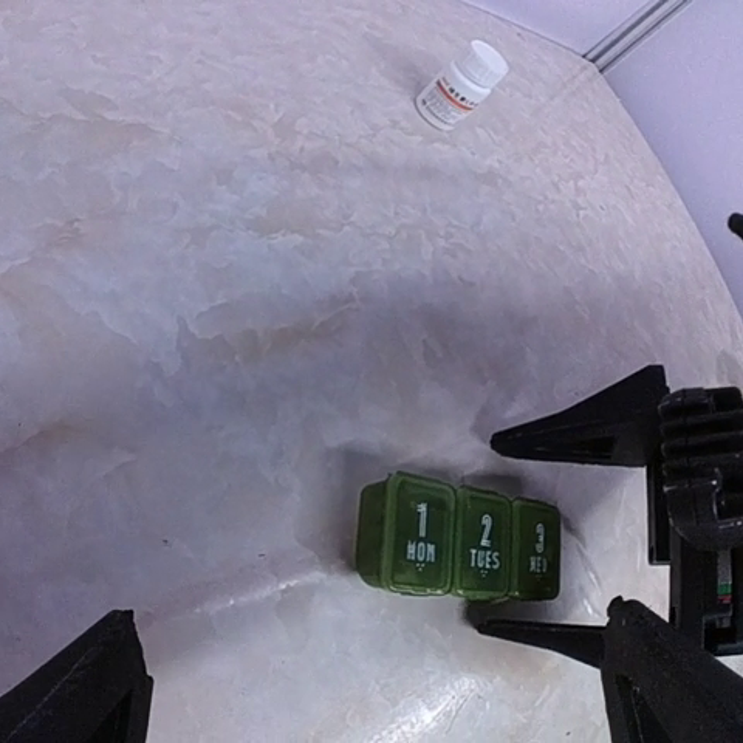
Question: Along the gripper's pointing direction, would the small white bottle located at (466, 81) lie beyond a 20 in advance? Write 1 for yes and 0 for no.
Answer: 0

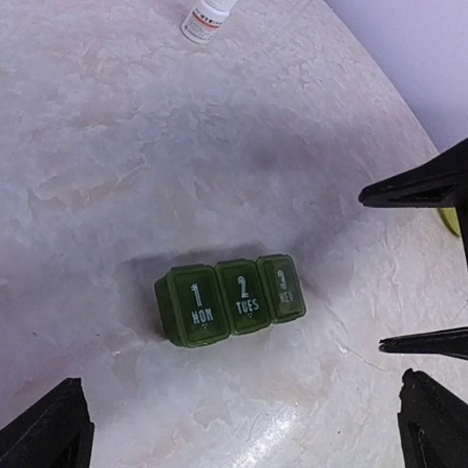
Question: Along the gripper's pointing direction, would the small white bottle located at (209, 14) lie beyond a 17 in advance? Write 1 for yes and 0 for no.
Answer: 0

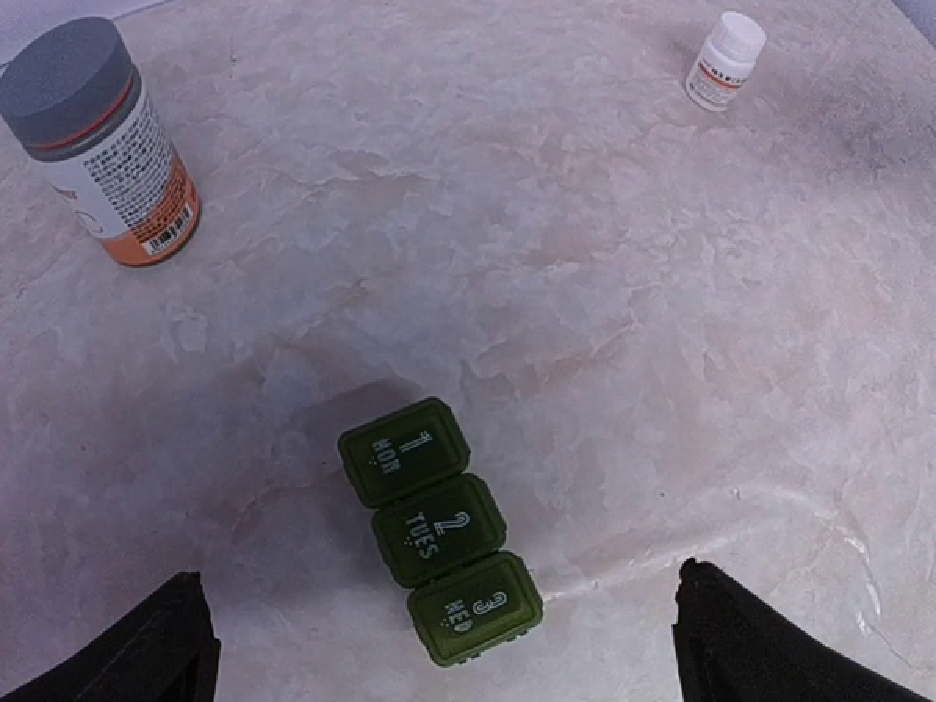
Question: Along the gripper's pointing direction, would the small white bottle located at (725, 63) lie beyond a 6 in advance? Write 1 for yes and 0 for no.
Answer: 1

